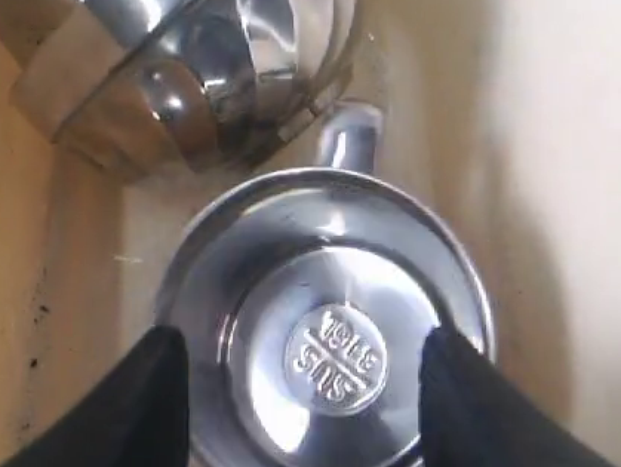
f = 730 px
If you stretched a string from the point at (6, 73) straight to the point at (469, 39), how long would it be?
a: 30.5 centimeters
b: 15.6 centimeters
b: 15.6 centimeters
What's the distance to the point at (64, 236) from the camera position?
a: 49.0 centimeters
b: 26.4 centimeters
b: 26.4 centimeters
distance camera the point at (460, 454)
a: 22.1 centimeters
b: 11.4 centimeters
b: 11.4 centimeters
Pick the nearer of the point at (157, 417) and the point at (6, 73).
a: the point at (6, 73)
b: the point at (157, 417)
b: the point at (157, 417)
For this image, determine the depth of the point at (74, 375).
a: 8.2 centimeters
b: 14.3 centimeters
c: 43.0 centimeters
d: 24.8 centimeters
d: 24.8 centimeters
